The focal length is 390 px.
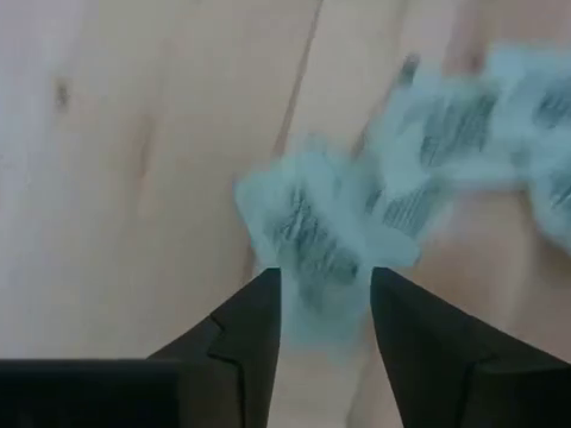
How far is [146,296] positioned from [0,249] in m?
0.054

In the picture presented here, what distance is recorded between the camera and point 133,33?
131 millimetres

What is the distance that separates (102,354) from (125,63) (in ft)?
0.327

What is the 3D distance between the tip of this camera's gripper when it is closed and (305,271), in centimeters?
1.4

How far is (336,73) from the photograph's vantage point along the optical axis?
12.8cm

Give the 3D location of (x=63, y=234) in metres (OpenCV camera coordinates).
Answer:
(-0.076, 0.007, 0.133)

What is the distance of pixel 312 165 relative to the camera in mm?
127

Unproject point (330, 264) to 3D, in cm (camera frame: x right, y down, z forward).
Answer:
(1.4, 1.6, 12.0)

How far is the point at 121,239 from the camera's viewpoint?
0.132 metres

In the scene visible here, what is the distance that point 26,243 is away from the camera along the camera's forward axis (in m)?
0.133

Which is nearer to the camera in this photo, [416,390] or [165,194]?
[416,390]

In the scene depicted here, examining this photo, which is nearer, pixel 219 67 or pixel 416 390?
pixel 416 390

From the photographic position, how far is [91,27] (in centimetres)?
13.1

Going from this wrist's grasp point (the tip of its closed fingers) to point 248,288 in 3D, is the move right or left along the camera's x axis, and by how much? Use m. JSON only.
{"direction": "left", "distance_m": 0.021}

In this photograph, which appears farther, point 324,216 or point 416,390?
point 324,216

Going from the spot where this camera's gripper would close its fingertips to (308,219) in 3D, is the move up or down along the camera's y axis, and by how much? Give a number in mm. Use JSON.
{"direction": "up", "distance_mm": 18}

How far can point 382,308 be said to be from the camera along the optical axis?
0.312 feet

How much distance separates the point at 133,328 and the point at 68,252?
0.113 ft

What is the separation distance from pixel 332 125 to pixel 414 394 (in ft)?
0.274

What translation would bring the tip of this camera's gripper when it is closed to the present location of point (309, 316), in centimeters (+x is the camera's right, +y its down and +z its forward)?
(-0.4, 1.4, 1.4)

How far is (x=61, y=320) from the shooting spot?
13.3 centimetres

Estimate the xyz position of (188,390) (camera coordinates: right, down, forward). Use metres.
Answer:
(-0.009, 0.017, 0.037)

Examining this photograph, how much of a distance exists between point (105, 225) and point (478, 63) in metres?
0.136

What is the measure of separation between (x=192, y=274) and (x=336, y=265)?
0.049m

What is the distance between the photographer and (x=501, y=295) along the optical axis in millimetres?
127
